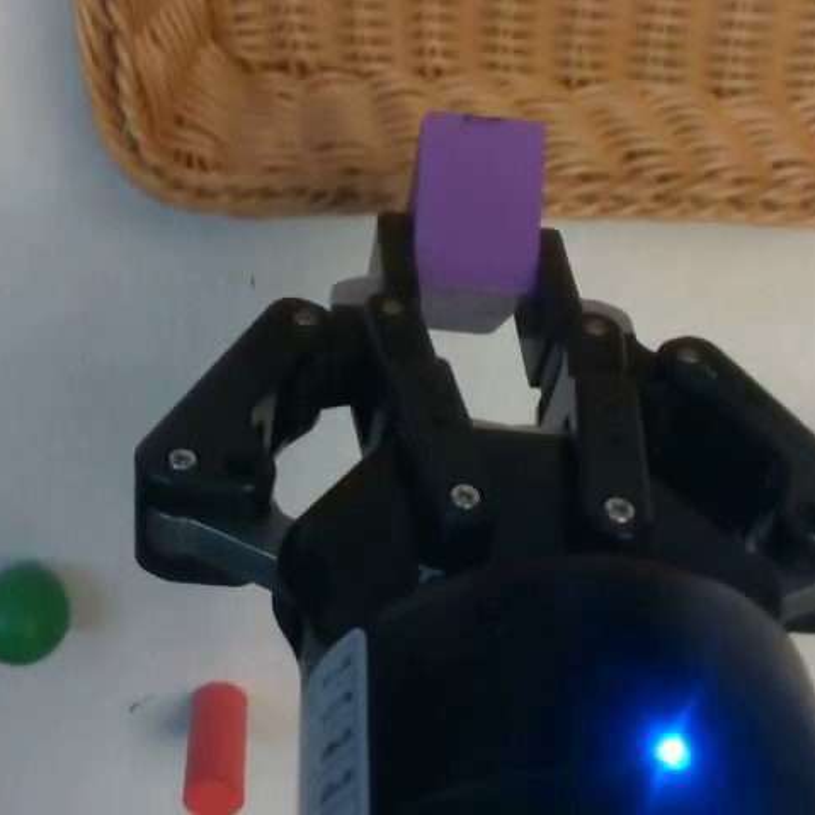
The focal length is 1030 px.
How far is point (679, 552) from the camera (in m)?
0.138
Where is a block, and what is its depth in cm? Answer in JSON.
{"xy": [477, 220], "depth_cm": 20.9}
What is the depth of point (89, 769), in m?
0.559
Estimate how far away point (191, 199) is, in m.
0.315
